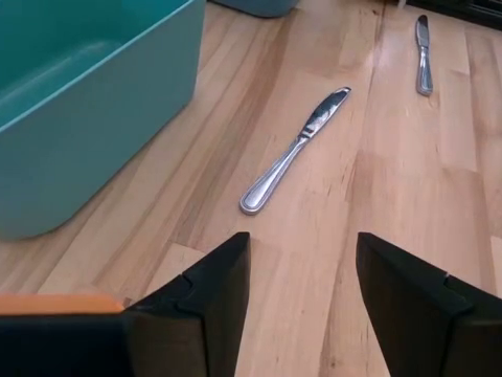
To center the teal bin at column 49, row 150 on the tool axis, the gripper moves 6 in to the left and 0 in up.
For the fingertips to be even with the blade at column 328, row 106, the arm must advance 12 in.
Along its own axes, the gripper should go toward the blade at column 328, row 106 by 2 in to the right and 1 in up.
